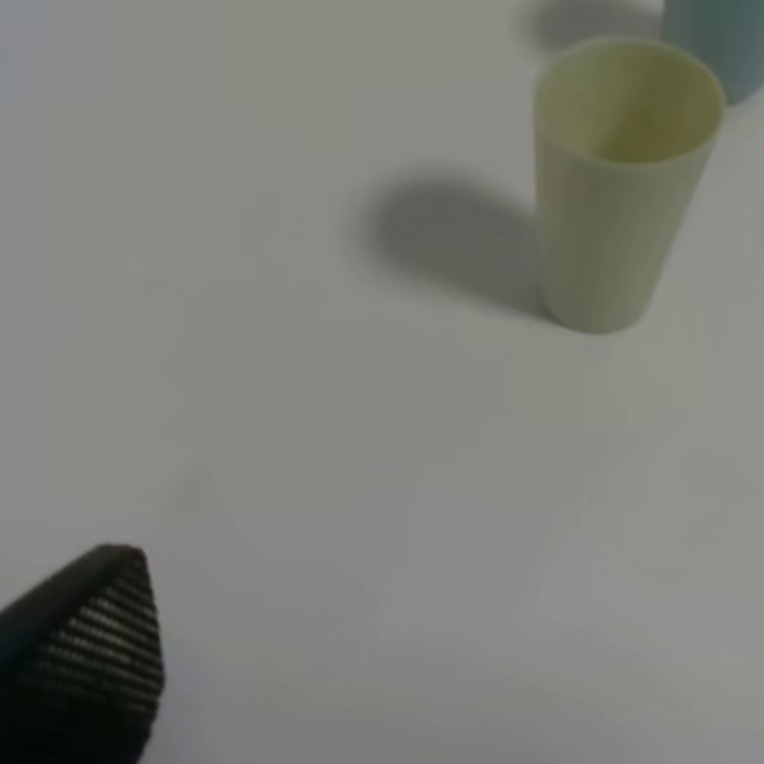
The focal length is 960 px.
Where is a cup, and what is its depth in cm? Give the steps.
Position in the image: (627, 110)
Endpoints: (629, 38), (629, 323)
Size in pixels = 323 - 38 = 285 px
Physical size ≈ 10.4 cm
Distance from the camera = focal length × physical size / size in pixels = 960 × 10.4 / 285 = 35.0 cm
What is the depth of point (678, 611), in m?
0.301
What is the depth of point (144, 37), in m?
0.488
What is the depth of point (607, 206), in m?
0.303
